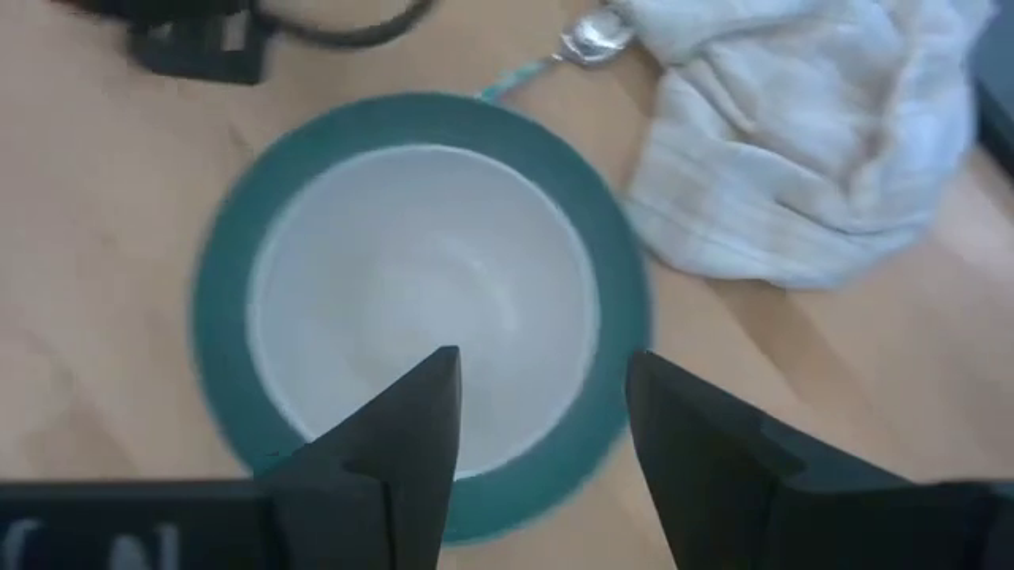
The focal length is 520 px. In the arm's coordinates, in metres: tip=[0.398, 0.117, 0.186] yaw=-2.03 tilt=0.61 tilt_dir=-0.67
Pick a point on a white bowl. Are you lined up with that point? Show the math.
White bowl: pixel (425, 301)
Going straight down, the gripper lands at: (480, 391)
Gap right in the picture: about -0.030 m
Gap up in the picture: about 0.048 m
Picture right, in the arm's axes = (cos(yaw), sin(yaw)) = (cos(-2.03), sin(-2.03)) = (-0.443, -0.896)
Picture up, in the arm's axes = (-sin(yaw), cos(yaw)) = (0.896, -0.443)
Move = gap right * picture right + gap up * picture up = -0.030 * (-0.443, -0.896) + 0.048 * (0.896, -0.443) = (0.056, 0.006) m
Goal = tip + move = (0.398, 0.117) + (0.056, 0.006) = (0.454, 0.123) m
Distance to move = sqrt(0.056^2 + 0.006^2) = 0.056 m
Lined up (within 0.02 m)? 0.056 >= 0.02, so no
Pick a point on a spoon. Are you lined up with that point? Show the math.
Spoon: pixel (594, 37)
Going straight down, the gripper lands at: (480, 391)
Gap right in the picture: about 0.079 m
Gap up in the picture: about 0.242 m
Picture right, in the arm's axes = (cos(yaw), sin(yaw)) = (cos(-2.03), sin(-2.03)) = (-0.443, -0.896)
Picture up, in the arm's axes = (-sin(yaw), cos(yaw)) = (0.896, -0.443)
Move = gap right * picture right + gap up * picture up = 0.079 * (-0.443, -0.896) + 0.242 * (0.896, -0.443) = (0.182, -0.178) m
Goal = tip + move = (0.398, 0.117) + (0.182, -0.178) = (0.580, -0.061) m
Distance to move = sqrt(0.182^2 + (-0.178)^2) = 0.255 m
Lined up (within 0.02 m)? 0.255 >= 0.02, so no
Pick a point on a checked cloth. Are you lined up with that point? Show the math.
Checked cloth: pixel (808, 127)
Going straight down, the gripper lands at: (480, 391)
Gap right in the picture: about 0.221 m
Gap up in the picture: about 0.175 m
Picture right, in the arm's axes = (cos(yaw), sin(yaw)) = (cos(-2.03), sin(-2.03)) = (-0.443, -0.896)
Picture up, in the arm's axes = (-sin(yaw), cos(yaw)) = (0.896, -0.443)
Move = gap right * picture right + gap up * picture up = 0.221 * (-0.443, -0.896) + 0.175 * (0.896, -0.443) = (0.059, -0.276) m
Goal = tip + move = (0.398, 0.117) + (0.059, -0.276) = (0.457, -0.159) m
Distance to move = sqrt(0.059^2 + (-0.276)^2) = 0.282 m
Lined up (within 0.02 m)? 0.282 >= 0.02, so no
